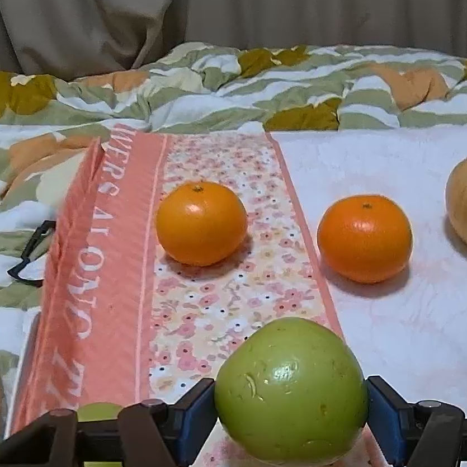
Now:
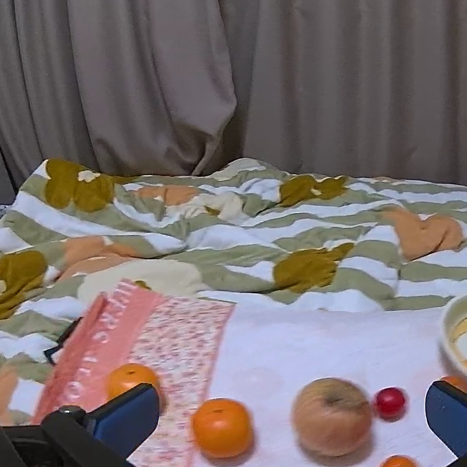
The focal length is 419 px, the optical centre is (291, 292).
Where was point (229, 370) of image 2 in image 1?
[316, 184]
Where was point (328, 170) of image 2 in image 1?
[280, 44]
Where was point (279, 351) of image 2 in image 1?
[366, 159]
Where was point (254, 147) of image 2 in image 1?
[197, 30]
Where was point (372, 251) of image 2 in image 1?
[368, 99]
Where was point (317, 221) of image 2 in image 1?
[292, 83]
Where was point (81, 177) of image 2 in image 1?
[14, 82]
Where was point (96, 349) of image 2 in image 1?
[106, 204]
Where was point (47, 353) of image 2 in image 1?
[13, 272]
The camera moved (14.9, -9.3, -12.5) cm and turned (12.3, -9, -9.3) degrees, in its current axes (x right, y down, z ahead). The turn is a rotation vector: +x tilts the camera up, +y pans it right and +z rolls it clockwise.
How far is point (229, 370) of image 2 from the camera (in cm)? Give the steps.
Same point in image 1: (316, 184)
Lens distortion: small
With the camera's turn undone = (316, 184) rotated by (-12.3, 9, 9.3) degrees = (391, 285)
Disparity in x = 391 - 229 = 162 px
Pixels from centre = 391 - 291 = 100 px
Depth = (focal length × move right - pixels from centre × move ahead) / disparity = (419 × 14.9 - 100 × (-12.5)) / 162 = (6243.1 - (-1250)) / 162 = 7493.1 / 162 = 46.3 cm
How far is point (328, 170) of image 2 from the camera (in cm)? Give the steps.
Same point in image 1: (280, 44)
Lens distortion: too large to triangulate
Estimated depth ≈ 156.8 cm
